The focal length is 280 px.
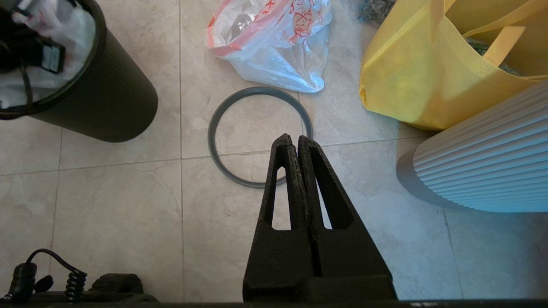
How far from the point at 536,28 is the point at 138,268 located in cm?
106.6

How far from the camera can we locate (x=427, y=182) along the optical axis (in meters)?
0.552

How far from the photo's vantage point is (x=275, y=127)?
688 millimetres

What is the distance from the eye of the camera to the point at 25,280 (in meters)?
0.408

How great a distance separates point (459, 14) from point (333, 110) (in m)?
0.354

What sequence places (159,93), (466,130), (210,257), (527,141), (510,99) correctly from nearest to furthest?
1. (527,141)
2. (510,99)
3. (466,130)
4. (210,257)
5. (159,93)

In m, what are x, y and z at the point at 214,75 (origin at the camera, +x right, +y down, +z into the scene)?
(-0.158, -0.209, 0.717)

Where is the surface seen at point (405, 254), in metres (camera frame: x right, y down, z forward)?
(0.296, 0.226, 0.617)

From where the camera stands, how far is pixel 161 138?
687mm

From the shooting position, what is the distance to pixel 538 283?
601 mm

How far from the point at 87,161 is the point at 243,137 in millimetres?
394

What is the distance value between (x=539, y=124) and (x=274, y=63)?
1.566 ft

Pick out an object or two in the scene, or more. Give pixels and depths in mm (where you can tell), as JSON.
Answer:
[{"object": "pink-red rim band", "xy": [247, 42]}, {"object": "yellow fabric bag", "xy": [427, 72], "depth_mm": 508}, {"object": "tiled floor", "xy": [129, 214], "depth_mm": 649}, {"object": "thin dark-grey rim ring", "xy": [258, 137]}]

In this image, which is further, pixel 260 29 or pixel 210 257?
pixel 210 257

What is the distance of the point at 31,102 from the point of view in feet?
1.340

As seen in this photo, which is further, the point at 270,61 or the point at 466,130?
the point at 270,61

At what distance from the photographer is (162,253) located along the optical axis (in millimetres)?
628

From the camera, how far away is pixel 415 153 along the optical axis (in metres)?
0.565
